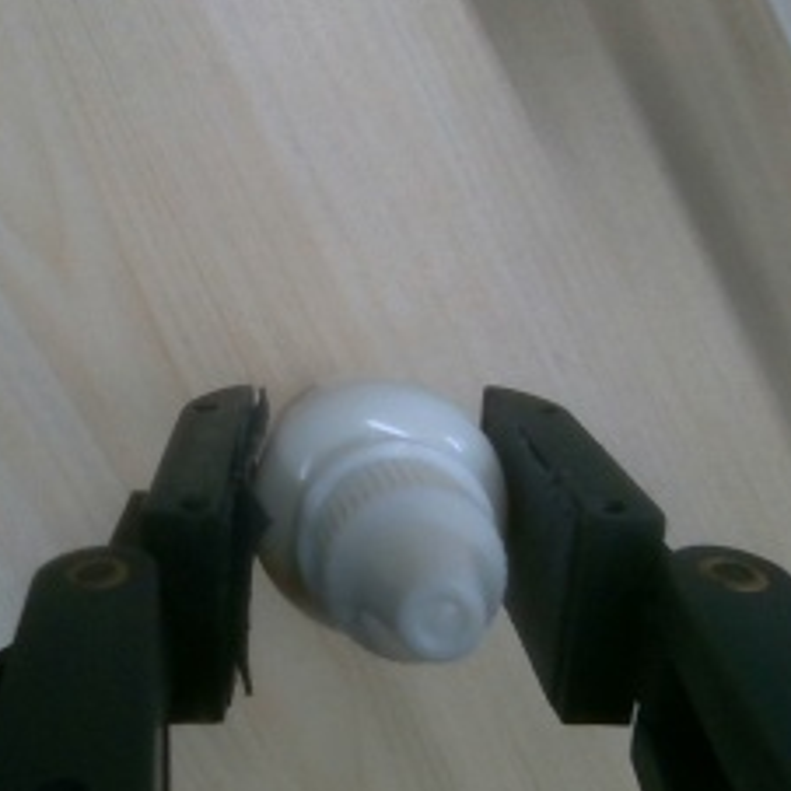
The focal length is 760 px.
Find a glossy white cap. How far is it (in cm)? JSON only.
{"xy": [383, 516], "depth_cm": 7.5}
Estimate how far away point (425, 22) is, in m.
0.15
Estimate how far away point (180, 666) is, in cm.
7.6
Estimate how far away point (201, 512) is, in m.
0.07
